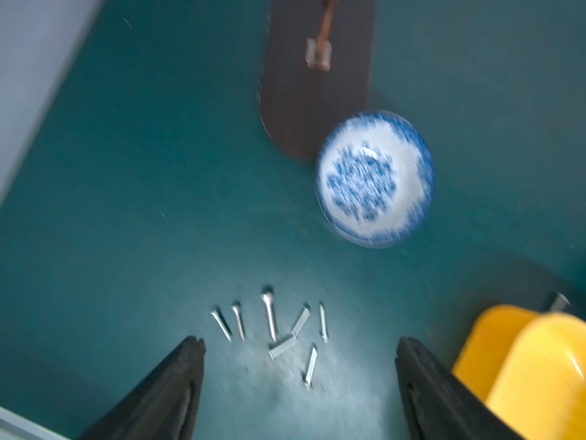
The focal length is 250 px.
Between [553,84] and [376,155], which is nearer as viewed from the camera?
[376,155]

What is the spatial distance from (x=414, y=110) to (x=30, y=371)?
1.661 ft

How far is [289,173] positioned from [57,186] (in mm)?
258

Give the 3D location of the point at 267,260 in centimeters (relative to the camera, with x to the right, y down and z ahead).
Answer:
(-2.8, 4.2, 28.1)

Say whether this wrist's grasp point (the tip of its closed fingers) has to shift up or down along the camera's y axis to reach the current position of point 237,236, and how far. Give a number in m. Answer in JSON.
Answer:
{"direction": "up", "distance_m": 0.031}

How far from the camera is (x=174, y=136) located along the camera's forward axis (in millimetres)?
283

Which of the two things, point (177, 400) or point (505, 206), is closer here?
point (177, 400)

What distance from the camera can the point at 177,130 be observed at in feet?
0.930

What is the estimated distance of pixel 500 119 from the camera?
0.287 m

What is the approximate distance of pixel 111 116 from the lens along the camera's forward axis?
0.929 ft

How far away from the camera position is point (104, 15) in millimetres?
286

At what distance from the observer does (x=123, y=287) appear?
0.279 meters

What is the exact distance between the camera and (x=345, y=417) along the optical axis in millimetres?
278

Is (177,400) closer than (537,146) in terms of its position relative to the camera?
Yes

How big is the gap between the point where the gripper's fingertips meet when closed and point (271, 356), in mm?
204

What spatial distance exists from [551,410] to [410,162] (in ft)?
1.028

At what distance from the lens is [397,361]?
0.099 metres

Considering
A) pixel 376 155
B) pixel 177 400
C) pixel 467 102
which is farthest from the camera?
pixel 467 102

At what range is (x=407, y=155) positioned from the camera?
0.810 feet

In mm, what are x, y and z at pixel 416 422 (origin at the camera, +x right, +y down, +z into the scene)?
(41, 63, 83)

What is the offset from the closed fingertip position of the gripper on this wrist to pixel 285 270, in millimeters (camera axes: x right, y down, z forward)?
(-12, 5, 185)

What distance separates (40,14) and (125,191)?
20.9 centimetres

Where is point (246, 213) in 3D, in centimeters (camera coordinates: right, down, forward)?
(-5.2, -0.7, 28.2)

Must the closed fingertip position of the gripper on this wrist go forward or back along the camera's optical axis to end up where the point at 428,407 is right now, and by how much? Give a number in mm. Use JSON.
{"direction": "back", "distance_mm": 22}

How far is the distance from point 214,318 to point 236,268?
0.183 ft

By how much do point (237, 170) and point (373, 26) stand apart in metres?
0.216

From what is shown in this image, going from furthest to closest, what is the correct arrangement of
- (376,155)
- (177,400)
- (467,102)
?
(467,102) → (376,155) → (177,400)
